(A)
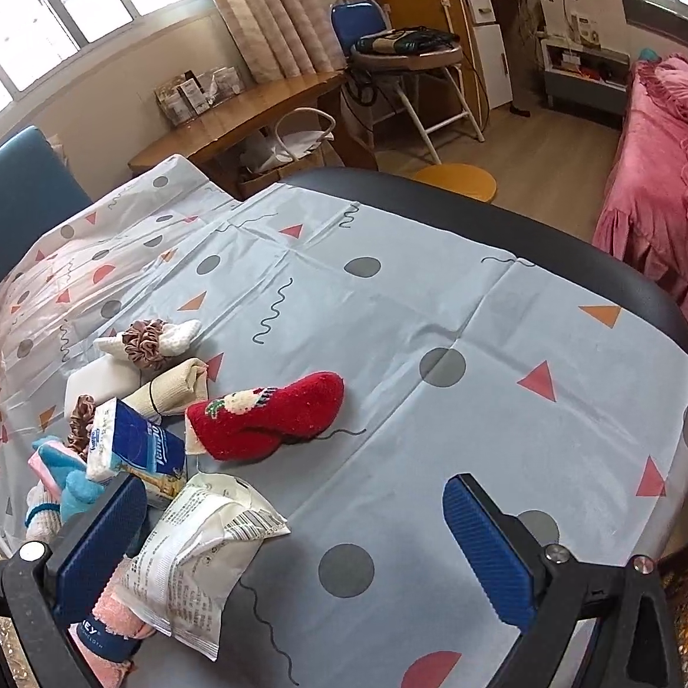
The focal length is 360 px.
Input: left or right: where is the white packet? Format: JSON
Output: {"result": "left"}
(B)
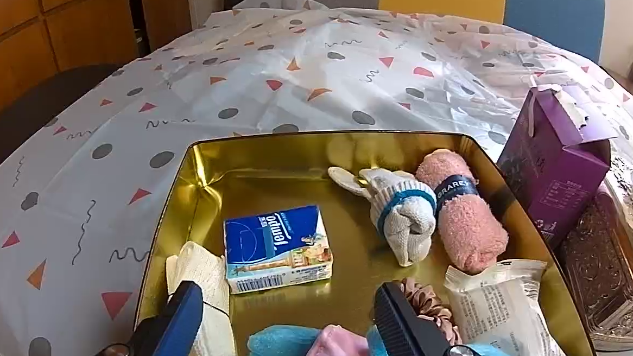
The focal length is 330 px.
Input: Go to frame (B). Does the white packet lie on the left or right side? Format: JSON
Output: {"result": "right"}
